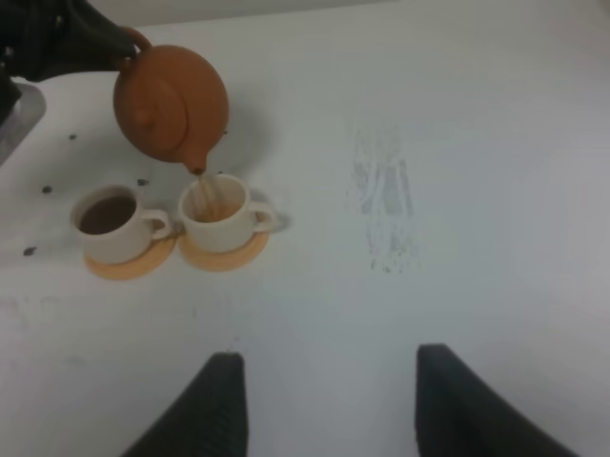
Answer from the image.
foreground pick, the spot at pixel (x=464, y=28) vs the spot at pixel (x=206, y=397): spot at pixel (x=206, y=397)
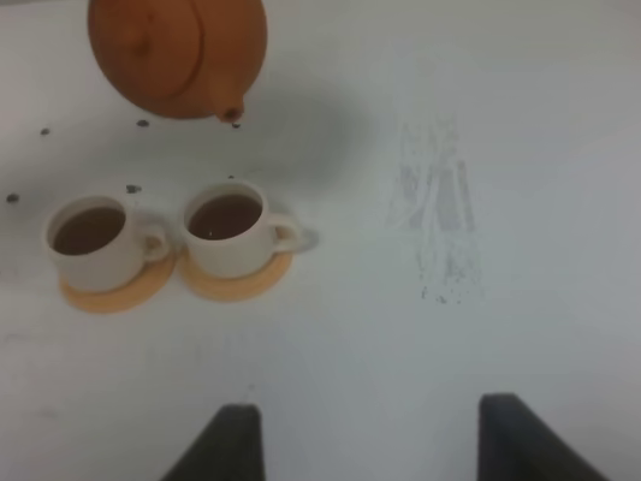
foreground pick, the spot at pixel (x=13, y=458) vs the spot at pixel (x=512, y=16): spot at pixel (x=13, y=458)
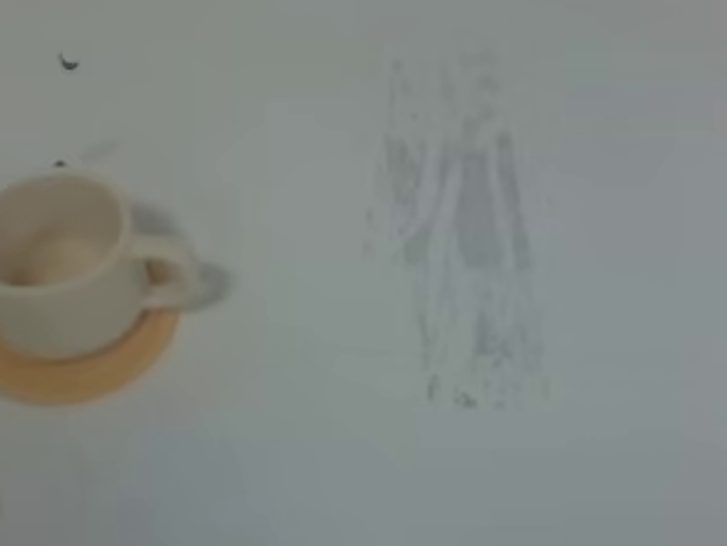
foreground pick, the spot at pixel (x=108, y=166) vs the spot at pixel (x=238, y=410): spot at pixel (x=238, y=410)
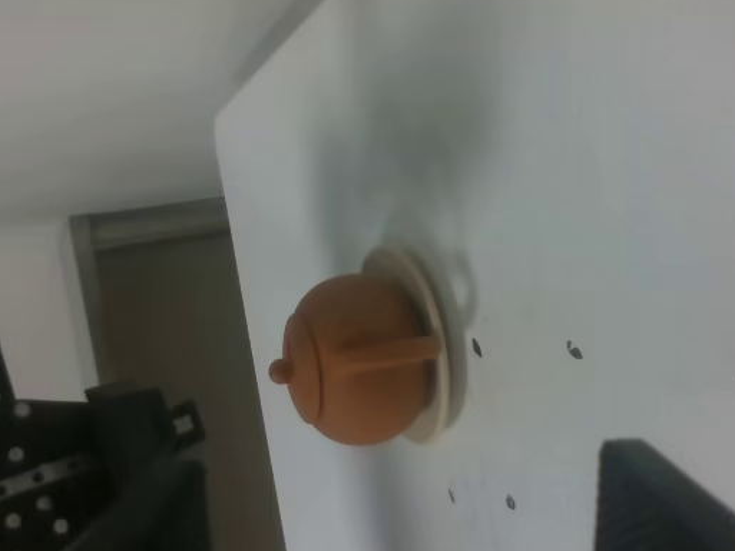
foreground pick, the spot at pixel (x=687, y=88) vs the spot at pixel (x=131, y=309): spot at pixel (x=687, y=88)
